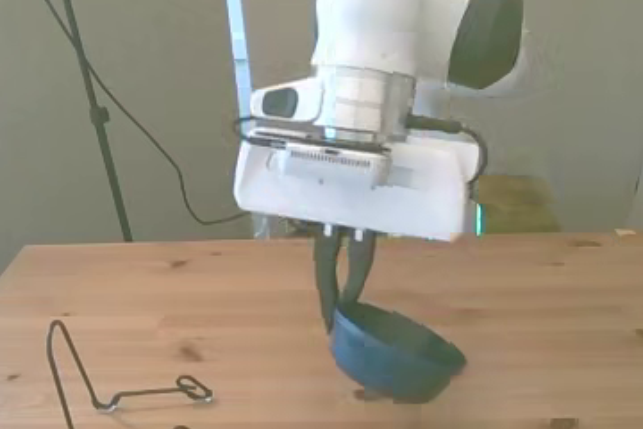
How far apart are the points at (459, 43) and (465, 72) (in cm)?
2.7
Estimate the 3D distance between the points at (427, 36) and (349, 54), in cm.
10.2
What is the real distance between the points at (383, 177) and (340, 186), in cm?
3.6
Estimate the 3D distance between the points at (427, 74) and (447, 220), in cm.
15.2
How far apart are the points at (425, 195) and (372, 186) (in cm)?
4.4
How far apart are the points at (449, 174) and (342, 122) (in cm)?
9.3
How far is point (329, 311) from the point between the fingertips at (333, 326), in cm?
1.9
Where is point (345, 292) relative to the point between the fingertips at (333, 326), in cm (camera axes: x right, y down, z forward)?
1.1, -3.0, -2.2
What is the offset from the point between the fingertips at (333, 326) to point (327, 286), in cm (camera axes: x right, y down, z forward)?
-0.5, -3.5, -1.8
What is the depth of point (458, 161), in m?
0.544
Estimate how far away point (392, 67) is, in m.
0.531
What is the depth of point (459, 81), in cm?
62.1
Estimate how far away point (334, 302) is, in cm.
60.5
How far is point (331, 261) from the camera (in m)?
0.598
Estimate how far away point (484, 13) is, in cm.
57.8
